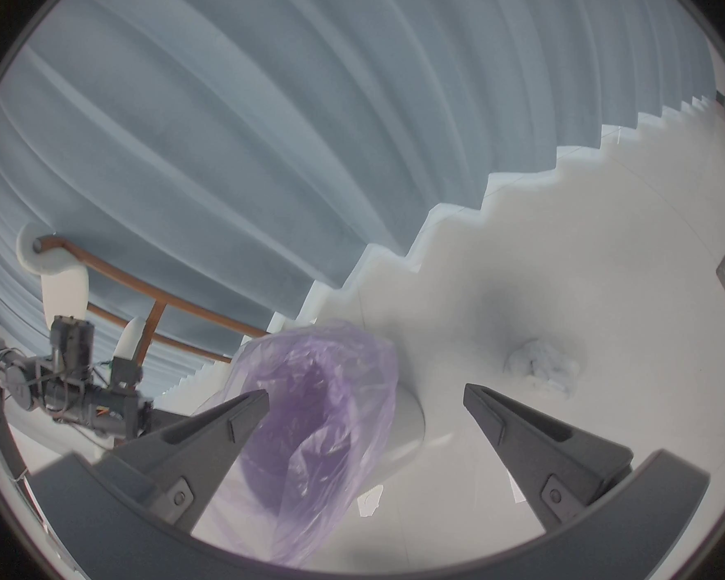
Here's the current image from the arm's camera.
What's the distance to the spot at pixel (308, 209) from the camera position?
1: 0.264 m
2: 0.443 m
2
Estimate the distance that separates the spot at pixel (487, 370) and the spot at pixel (503, 201).
1: 1.687 m
2: 0.398 m
3: 0.819 m
2
The spot at pixel (227, 232) and the spot at pixel (487, 370): which is further from the camera?
1: the spot at pixel (487, 370)
2: the spot at pixel (227, 232)
2
the depth at the spot at pixel (306, 188)?
1: 3.018 m
2: 1.568 m
3: 0.815 m
4: 0.423 m
4
quick check: the spot at pixel (452, 359) or the spot at pixel (503, 201) closer to cam?
1: the spot at pixel (503, 201)
2: the spot at pixel (452, 359)
2
Estimate how far from the lens the spot at pixel (477, 232) is.
1: 0.115 m
2: 0.448 m
3: 0.058 m
4: 0.227 m
2
